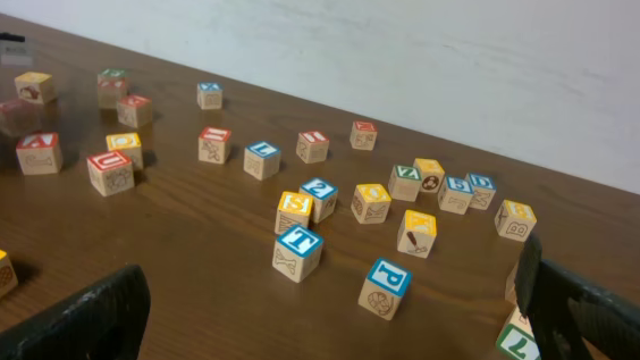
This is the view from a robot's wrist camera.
### Which way, left or right, should the pale block @ [300, 243] be dragged across the image to reach the cube @ [36, 148]?
Left.

### After a forward step of 0.1 meters, would the gripper's fingertips sit beyond the pale block @ [300, 243]? Reply YES or NO.
NO.

### With respect to the cube @ [36, 148], does the pale block @ [300, 243] appear down or up in the frame?
Down.

